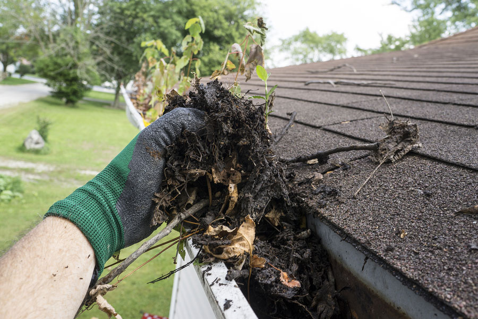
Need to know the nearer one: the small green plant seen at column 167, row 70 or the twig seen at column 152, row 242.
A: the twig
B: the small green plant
A: the twig
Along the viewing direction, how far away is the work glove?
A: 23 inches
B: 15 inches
B: 15 inches
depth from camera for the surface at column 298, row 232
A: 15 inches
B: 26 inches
A: 15 inches
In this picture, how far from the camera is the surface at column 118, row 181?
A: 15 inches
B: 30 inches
A: 15 inches
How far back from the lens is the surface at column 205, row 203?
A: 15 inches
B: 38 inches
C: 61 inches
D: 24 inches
A: 15 inches
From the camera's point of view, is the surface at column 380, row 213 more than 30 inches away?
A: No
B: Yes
A: No
